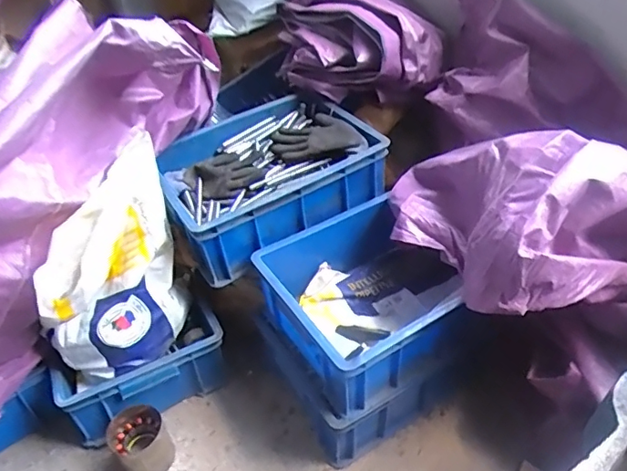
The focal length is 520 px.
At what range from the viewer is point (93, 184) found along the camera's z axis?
2.589 ft

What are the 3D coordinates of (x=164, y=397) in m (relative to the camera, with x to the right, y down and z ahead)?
(-0.279, 0.303, 0.982)

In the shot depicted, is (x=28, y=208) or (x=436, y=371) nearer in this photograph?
(x=28, y=208)

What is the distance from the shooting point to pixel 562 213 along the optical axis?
65.9cm

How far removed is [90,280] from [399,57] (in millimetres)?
688

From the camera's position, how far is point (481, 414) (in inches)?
36.26

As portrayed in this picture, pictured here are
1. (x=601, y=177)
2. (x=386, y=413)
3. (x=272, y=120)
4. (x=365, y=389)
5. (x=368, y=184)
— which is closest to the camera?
(x=601, y=177)

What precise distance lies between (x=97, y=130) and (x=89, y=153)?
2.08 inches

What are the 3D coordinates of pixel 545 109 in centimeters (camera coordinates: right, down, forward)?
(43.9, -23.9, 99.3)

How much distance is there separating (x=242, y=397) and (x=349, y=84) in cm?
65.0

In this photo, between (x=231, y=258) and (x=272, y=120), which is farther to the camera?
(x=272, y=120)

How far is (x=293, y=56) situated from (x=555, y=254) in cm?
68.9

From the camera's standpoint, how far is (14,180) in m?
0.707

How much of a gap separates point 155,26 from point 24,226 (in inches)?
13.47

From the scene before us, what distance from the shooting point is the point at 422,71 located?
105.8cm

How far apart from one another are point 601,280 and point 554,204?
13.1cm

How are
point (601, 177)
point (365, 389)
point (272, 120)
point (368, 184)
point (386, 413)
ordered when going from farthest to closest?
point (272, 120) → point (368, 184) → point (386, 413) → point (365, 389) → point (601, 177)

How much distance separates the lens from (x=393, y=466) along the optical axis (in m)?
0.897

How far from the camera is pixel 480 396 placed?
3.055ft

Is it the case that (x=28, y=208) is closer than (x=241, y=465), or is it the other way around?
(x=28, y=208)

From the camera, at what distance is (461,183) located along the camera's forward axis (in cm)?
85.4

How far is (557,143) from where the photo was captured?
0.731m

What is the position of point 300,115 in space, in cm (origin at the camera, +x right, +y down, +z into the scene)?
(-2.8, -25.1, 109.8)
